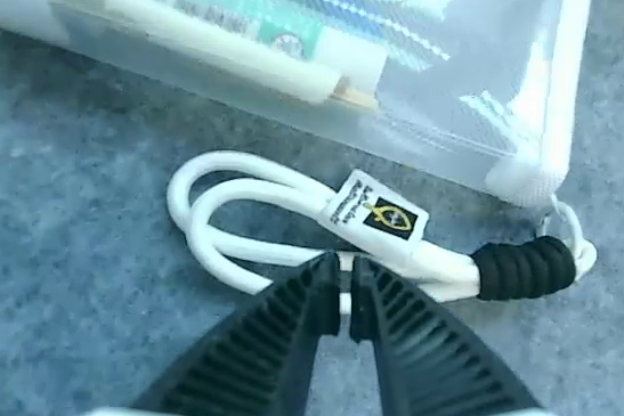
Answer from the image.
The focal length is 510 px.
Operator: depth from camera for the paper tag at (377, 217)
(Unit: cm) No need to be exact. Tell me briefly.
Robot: The depth of the paper tag at (377, 217) is 14 centimetres.
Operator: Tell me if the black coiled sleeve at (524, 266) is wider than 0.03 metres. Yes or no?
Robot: no
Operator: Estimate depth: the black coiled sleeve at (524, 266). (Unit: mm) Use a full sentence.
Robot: The distance between the lens and the black coiled sleeve at (524, 266) is 150 millimetres.
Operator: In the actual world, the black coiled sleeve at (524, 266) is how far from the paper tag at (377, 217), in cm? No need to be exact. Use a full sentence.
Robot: The segment joining the black coiled sleeve at (524, 266) and the paper tag at (377, 217) has a length of 5 centimetres.
